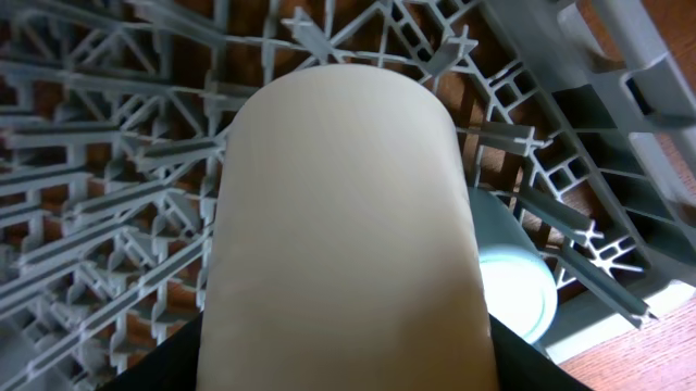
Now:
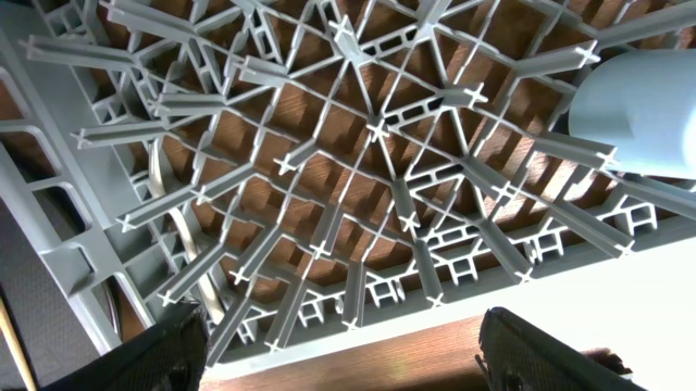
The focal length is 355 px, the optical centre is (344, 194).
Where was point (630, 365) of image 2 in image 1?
out of view
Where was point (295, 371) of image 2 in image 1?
out of view
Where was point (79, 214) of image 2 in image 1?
out of view
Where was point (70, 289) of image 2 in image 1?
out of view
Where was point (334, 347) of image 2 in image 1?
out of view
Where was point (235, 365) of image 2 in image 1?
out of view
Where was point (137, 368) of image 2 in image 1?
on the gripper
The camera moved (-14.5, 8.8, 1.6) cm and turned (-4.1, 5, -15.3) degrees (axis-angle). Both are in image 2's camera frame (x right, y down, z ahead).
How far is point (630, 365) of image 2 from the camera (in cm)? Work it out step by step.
In image 1: out of view, so can't triangulate
Depth by eye ≈ 30.7 cm
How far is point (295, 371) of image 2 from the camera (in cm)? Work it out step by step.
In image 1: out of view, so can't triangulate
Depth by eye ≈ 34.1 cm
